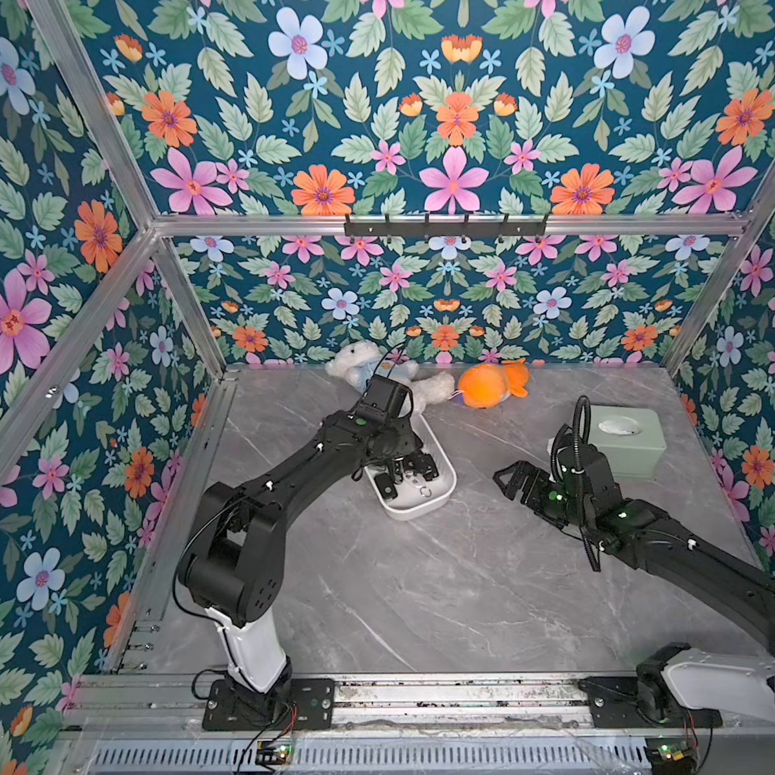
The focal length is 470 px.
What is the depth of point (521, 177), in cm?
89.0
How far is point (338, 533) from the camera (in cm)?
94.2
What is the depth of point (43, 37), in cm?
69.9
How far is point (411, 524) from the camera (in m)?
0.952
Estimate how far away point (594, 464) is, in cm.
64.3
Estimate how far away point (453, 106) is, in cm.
79.7
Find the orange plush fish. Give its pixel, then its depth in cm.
(484, 385), 109.1 cm
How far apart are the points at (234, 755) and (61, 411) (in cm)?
59.5
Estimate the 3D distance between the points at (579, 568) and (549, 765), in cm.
31.7
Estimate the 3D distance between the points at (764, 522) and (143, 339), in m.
1.307
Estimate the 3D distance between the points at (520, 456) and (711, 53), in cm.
76.8
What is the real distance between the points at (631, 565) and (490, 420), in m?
0.547
